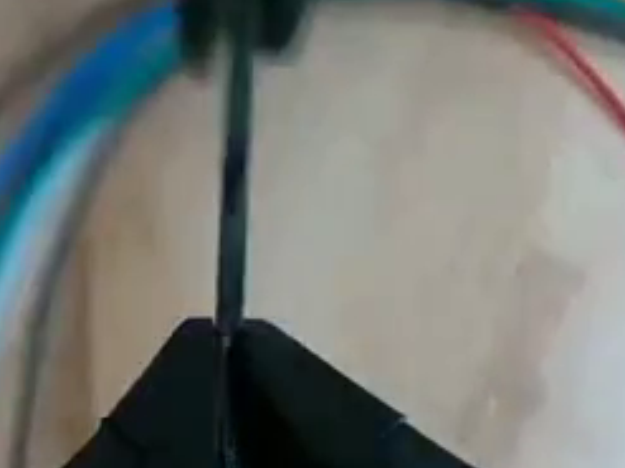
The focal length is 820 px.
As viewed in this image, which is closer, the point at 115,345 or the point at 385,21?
the point at 115,345

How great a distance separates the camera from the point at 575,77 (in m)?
0.198

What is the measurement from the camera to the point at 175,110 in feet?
0.564

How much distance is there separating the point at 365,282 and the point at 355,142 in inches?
1.16

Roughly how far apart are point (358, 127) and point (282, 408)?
0.105m

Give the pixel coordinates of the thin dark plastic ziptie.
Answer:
(231, 185)

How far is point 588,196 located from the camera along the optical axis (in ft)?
0.624

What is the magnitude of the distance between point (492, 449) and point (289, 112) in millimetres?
78

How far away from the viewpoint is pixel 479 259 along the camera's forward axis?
0.177 metres

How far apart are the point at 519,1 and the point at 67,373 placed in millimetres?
133

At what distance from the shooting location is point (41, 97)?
0.164 m

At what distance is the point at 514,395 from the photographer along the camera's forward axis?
0.172 m

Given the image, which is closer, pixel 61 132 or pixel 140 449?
pixel 140 449

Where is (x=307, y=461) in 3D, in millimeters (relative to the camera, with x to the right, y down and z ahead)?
(-1, 19, 71)

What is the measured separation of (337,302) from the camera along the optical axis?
0.164m

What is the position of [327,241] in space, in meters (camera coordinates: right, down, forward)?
(0.002, 0.001, 0.167)

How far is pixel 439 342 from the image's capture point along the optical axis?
16.9 cm

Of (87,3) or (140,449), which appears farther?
(87,3)
